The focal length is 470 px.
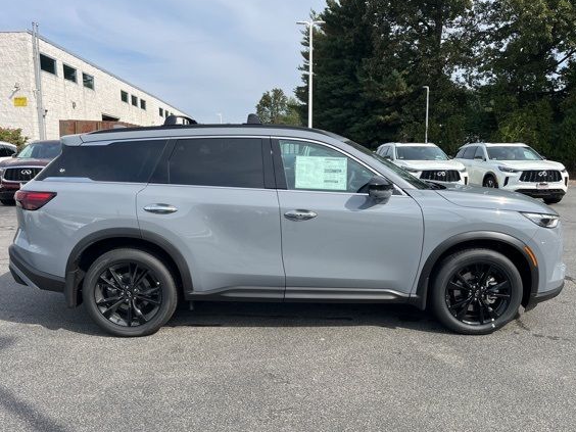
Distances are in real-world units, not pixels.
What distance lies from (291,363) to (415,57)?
124 feet

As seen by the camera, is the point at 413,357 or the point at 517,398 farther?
the point at 413,357

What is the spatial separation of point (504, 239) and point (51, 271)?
12.5 ft

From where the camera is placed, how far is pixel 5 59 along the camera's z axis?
29.3m

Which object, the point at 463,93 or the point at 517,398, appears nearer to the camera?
the point at 517,398

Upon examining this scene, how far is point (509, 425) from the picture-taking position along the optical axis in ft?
8.86

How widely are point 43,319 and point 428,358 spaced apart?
3.50m

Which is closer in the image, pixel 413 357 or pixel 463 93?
pixel 413 357

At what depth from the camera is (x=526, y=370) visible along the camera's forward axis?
3.34 m

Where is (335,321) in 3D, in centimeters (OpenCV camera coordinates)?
(44, 98, 432)

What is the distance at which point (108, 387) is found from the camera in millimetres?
3163

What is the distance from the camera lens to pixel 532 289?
3880 mm

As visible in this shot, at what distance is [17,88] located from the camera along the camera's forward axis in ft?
96.6

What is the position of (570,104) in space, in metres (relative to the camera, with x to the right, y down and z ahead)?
(18.46, -7.27, 30.27)

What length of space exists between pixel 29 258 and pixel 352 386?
2.96 meters

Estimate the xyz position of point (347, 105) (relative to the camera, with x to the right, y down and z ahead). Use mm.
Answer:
(5240, -9651, 40803)

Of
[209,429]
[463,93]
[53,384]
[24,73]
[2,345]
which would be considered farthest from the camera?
[463,93]

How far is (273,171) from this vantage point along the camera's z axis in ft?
12.9

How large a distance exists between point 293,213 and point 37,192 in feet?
7.27

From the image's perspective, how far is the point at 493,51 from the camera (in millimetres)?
34542

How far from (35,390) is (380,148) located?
1376 cm

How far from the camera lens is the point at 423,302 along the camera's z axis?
3893mm

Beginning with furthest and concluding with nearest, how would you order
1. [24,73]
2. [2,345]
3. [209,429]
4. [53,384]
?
[24,73] > [2,345] > [53,384] > [209,429]
